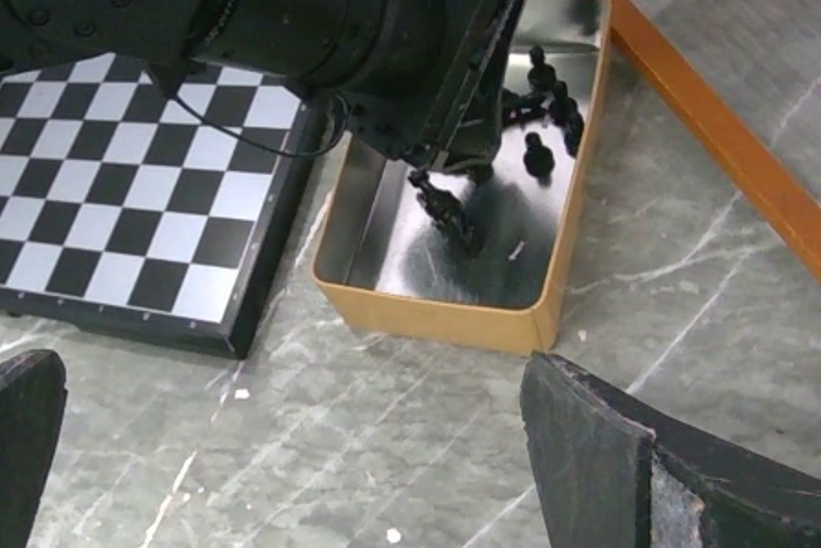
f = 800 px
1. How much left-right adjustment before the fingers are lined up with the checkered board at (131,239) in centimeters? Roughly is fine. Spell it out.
left: eleven centimetres
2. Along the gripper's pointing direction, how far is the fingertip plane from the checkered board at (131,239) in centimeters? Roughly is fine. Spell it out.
twenty-five centimetres
